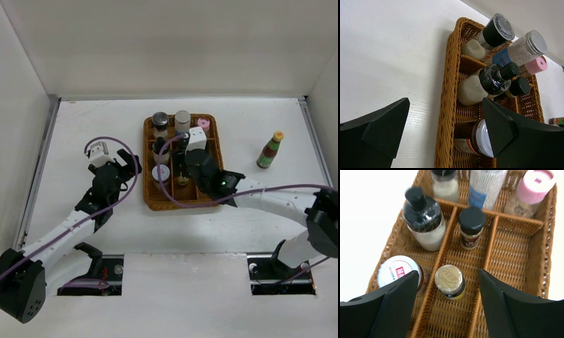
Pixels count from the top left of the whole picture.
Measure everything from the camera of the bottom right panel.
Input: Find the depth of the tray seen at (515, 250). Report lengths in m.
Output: about 0.294 meters
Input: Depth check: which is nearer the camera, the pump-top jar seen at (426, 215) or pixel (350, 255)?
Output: the pump-top jar seen at (426, 215)
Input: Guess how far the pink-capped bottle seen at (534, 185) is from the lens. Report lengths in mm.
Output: about 212 millimeters
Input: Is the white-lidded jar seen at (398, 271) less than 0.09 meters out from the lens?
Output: no
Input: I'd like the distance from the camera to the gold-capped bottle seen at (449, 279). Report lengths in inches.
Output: about 6.8 inches
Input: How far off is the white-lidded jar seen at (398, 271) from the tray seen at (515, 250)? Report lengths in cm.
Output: about 23.6 centimeters
